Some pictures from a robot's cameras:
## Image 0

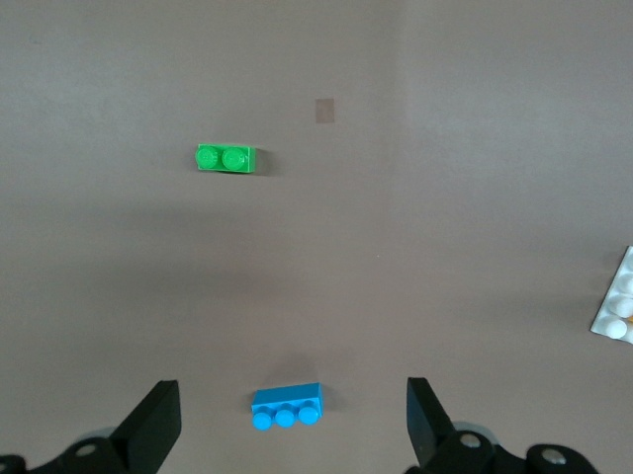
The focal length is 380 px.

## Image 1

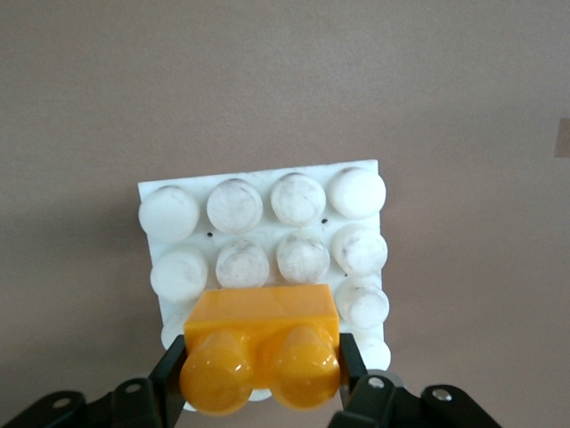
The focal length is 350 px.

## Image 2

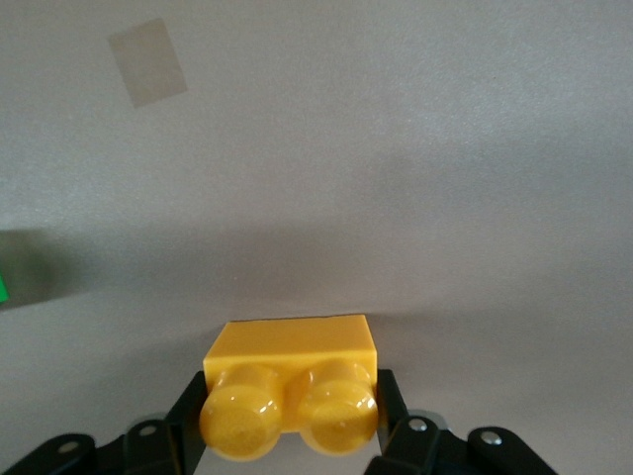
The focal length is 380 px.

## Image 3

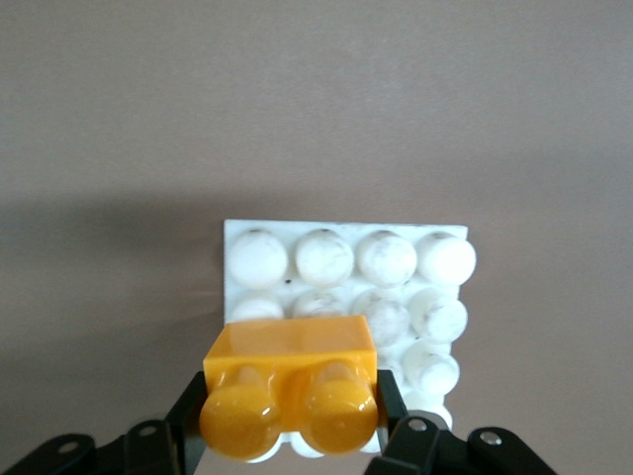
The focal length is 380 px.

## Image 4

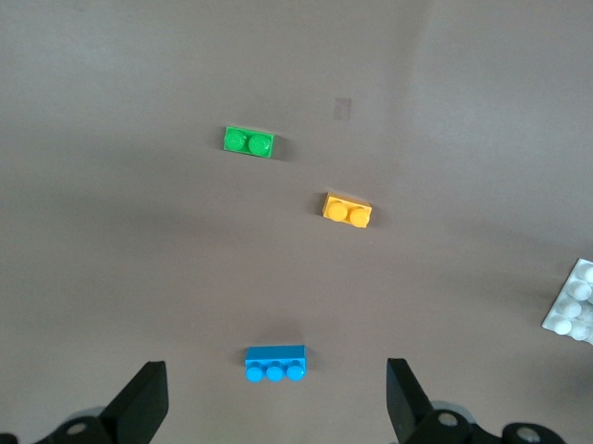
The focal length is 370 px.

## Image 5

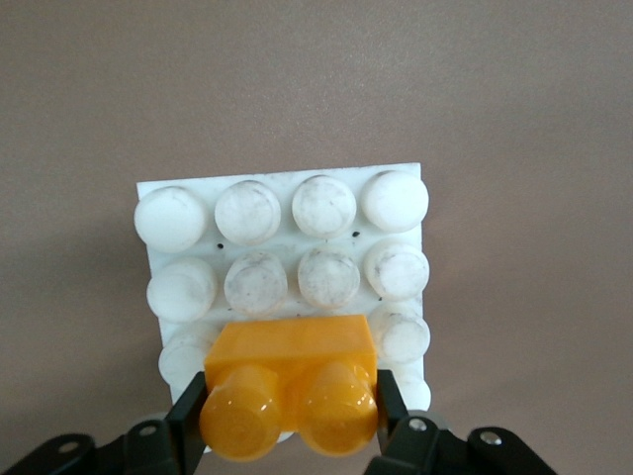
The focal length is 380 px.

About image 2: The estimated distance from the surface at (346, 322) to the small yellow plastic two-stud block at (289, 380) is 3.8 cm.
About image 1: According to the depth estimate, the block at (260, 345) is 13.6 cm from the camera.
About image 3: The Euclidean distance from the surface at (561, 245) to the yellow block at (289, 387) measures 18.4 cm.
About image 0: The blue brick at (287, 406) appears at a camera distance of 51.9 cm.
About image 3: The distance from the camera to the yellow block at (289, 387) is 13.6 cm.
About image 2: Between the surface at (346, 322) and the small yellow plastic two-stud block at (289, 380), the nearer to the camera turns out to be the small yellow plastic two-stud block at (289, 380).
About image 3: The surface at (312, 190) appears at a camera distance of 19.5 cm.
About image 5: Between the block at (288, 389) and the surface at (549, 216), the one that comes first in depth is the block at (288, 389).
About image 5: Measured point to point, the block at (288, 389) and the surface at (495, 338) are 12.8 cm apart.
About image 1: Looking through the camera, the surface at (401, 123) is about 19.4 cm away.
